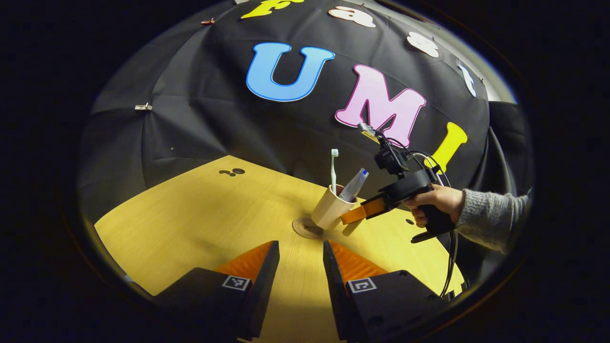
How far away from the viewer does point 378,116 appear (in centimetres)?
51.0

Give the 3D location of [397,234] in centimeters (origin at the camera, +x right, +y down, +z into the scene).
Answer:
(37.1, 26.8, 48.9)

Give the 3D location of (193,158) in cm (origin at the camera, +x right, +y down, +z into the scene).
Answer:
(-55.0, -9.6, 60.7)

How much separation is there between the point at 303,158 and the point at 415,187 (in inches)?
19.42

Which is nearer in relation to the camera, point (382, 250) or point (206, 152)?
point (382, 250)

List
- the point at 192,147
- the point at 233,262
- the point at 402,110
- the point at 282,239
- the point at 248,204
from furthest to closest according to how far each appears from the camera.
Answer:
the point at 192,147
the point at 402,110
the point at 248,204
the point at 282,239
the point at 233,262

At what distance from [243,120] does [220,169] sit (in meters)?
0.25

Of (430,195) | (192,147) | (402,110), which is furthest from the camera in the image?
(192,147)

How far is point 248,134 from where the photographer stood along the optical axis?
0.61 metres

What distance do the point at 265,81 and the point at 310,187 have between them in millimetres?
541

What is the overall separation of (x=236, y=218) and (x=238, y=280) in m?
0.30

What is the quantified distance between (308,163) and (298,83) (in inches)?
15.10

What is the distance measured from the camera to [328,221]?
345mm

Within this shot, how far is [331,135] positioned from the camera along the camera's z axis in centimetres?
57.7

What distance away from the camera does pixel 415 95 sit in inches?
17.23

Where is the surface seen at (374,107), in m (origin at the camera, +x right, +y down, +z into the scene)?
(0.272, -0.298, 0.495)

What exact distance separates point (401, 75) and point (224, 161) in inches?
35.15

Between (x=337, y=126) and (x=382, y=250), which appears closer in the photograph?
(x=382, y=250)

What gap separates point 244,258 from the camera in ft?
0.36

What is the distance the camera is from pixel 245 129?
59.9cm

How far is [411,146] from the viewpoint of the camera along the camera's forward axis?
54.5 cm

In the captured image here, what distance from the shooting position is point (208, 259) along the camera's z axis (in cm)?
20.0

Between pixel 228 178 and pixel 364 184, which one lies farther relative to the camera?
pixel 364 184
